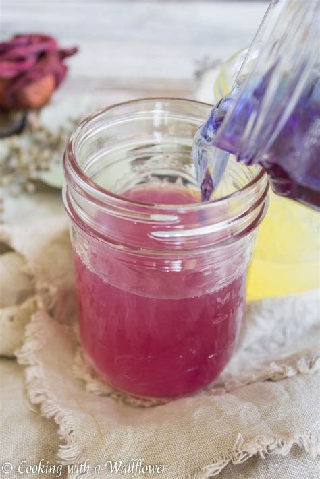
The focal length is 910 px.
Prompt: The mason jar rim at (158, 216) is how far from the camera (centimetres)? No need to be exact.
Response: 30 centimetres

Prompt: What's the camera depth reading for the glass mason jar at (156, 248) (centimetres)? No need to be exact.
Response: 31 centimetres

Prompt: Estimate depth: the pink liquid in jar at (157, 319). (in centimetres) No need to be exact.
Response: 33 centimetres

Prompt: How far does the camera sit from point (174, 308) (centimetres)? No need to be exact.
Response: 32 centimetres

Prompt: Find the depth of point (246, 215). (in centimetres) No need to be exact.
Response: 32 centimetres

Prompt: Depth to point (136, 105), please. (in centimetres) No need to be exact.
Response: 36 centimetres

